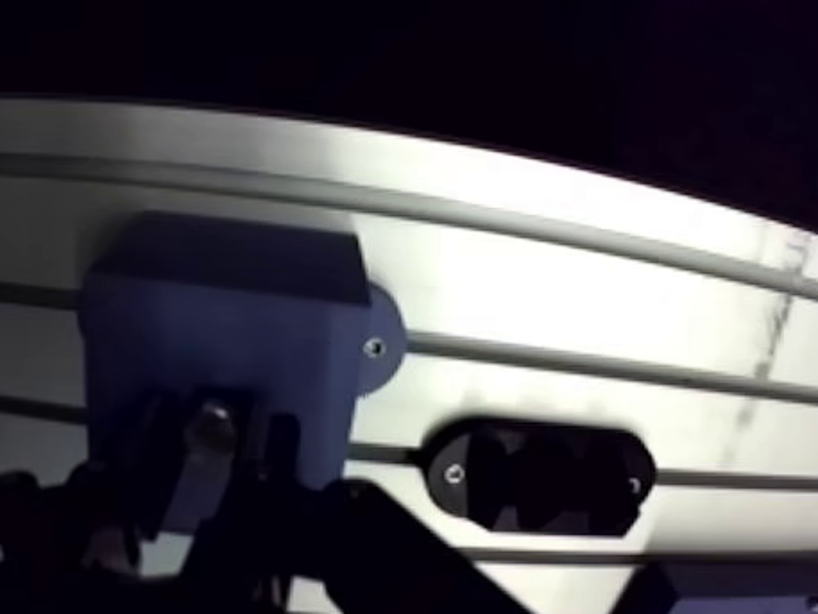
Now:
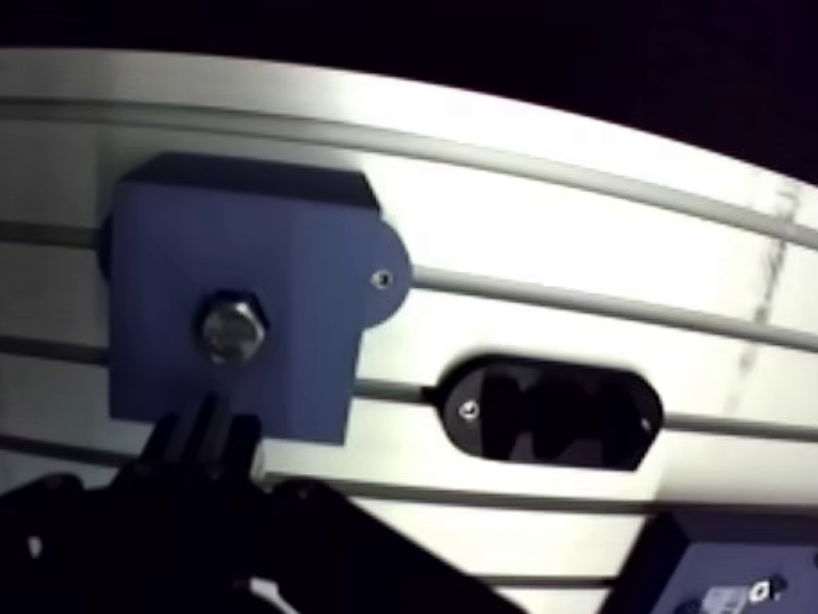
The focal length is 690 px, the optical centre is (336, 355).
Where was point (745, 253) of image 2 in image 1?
[749, 308]
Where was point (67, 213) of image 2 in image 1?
[35, 273]
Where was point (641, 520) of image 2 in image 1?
[630, 570]
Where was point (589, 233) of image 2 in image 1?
[585, 293]
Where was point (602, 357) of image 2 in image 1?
[593, 416]
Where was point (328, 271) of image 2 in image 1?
[299, 367]
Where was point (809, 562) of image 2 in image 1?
[801, 606]
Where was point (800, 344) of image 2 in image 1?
[802, 396]
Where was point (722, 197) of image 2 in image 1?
[727, 253]
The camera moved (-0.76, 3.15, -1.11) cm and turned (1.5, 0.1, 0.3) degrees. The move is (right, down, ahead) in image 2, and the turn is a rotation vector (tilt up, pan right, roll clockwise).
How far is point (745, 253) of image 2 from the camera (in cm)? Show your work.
Same point in image 1: (749, 308)
Lens distortion: too large to triangulate
Estimated depth: about 26.1 cm
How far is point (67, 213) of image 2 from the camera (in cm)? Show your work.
Same point in image 1: (35, 273)
Lens distortion: too large to triangulate
Estimated depth: about 25.0 cm
